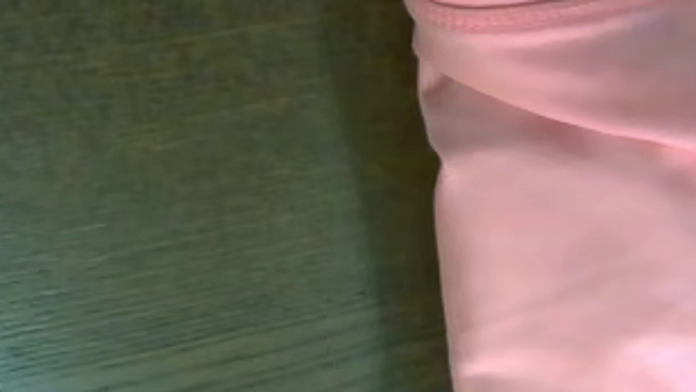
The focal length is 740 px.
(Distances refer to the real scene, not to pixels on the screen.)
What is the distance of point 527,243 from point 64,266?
0.393ft

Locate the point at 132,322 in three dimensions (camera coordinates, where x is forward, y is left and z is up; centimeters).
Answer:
(20.0, 6.0, -3.5)

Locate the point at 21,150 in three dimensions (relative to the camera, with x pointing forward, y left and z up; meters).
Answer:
(0.180, 0.080, 0.011)

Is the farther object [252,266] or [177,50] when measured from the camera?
[252,266]

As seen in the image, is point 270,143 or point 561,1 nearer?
point 561,1

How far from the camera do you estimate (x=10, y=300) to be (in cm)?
19.2

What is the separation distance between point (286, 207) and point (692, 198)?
0.340 ft

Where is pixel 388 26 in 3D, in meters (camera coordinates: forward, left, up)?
(0.185, -0.010, 0.041)

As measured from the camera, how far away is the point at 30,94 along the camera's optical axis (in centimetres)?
17.6

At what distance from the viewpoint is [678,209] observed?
7.41 inches

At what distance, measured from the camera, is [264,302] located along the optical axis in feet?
0.670

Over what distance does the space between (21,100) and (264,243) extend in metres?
0.069

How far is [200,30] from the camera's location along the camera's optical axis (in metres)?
0.178

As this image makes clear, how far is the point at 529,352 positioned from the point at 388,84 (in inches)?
3.10

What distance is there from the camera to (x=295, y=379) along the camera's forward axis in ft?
0.704

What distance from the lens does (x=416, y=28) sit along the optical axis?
17.0 centimetres

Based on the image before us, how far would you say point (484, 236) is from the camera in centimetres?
18.4

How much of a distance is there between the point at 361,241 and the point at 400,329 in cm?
3.1

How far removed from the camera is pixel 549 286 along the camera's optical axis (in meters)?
0.189

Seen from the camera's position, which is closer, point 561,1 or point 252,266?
point 561,1

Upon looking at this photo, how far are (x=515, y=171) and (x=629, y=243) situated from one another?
0.037m
